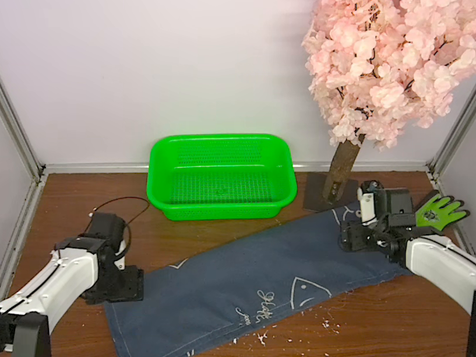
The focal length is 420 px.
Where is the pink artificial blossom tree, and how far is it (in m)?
(404, 7), 0.684 m
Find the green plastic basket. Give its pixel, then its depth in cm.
(197, 176), 121.1 cm
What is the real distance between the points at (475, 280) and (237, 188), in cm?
71.5
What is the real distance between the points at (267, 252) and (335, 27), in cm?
52.1
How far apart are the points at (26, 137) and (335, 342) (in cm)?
96.1
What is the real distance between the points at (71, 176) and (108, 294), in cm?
54.1
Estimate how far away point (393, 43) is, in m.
0.75
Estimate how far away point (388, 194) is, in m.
0.74
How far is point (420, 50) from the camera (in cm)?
69.3
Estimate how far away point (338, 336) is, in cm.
91.2
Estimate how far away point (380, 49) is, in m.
0.76
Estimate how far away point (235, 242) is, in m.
1.06
